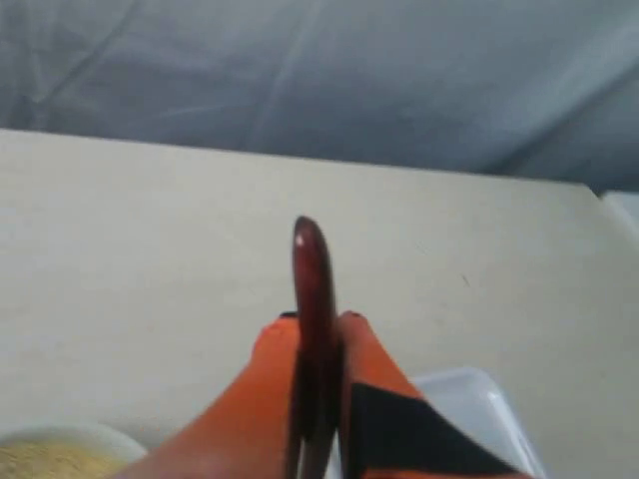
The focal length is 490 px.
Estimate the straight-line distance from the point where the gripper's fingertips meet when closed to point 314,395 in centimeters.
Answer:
3.0

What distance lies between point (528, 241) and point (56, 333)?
56.2 centimetres

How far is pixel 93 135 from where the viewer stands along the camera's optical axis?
1.920 ft

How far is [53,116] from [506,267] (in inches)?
21.57

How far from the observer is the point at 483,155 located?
0.854 m

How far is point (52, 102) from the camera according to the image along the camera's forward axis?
0.536 m

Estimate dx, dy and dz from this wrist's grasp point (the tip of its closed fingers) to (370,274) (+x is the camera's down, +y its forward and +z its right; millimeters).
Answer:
(24, 360, 50)

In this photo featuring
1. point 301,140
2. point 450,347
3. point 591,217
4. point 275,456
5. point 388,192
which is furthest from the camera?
point 591,217

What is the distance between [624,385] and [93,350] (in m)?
0.537

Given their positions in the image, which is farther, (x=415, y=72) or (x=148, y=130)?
(x=415, y=72)

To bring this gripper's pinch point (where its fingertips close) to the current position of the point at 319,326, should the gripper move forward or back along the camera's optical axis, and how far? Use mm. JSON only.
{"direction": "back", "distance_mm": 23}

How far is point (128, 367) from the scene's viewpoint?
0.322 m

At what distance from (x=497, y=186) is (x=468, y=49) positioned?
0.201 m

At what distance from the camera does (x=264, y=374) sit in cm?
8.7

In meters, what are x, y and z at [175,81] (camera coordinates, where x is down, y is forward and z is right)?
(-0.155, 0.562, -0.162)

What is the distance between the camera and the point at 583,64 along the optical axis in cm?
74.3

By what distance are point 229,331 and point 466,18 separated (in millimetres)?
482

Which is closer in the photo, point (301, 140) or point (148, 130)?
point (148, 130)

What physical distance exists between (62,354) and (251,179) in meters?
0.242

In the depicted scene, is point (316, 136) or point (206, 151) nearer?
point (206, 151)

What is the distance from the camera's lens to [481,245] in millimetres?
599

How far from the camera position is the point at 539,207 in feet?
2.430

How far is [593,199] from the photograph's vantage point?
851 millimetres

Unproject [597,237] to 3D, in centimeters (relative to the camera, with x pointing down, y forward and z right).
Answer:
(3.0, 75.7, 42.6)

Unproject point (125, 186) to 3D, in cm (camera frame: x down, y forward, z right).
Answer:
(-2.7, 42.0, -16.3)

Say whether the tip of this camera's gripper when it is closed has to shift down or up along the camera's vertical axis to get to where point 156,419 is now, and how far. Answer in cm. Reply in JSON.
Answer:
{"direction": "down", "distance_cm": 9.4}

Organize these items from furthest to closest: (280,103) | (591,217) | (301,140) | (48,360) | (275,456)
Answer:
(591,217), (301,140), (280,103), (48,360), (275,456)
